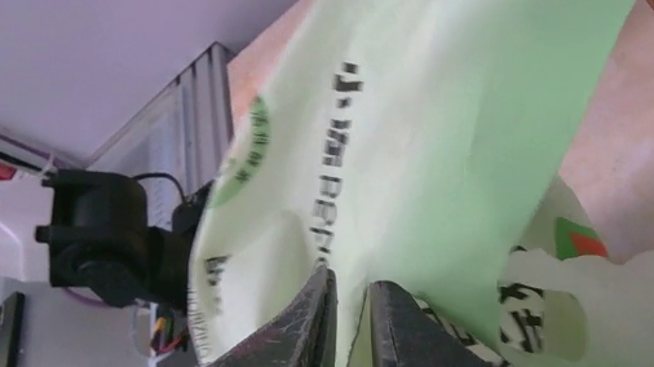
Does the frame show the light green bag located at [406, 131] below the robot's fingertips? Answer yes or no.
No.

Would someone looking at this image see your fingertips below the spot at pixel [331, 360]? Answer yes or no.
No.

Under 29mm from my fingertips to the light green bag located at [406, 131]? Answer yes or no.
No.

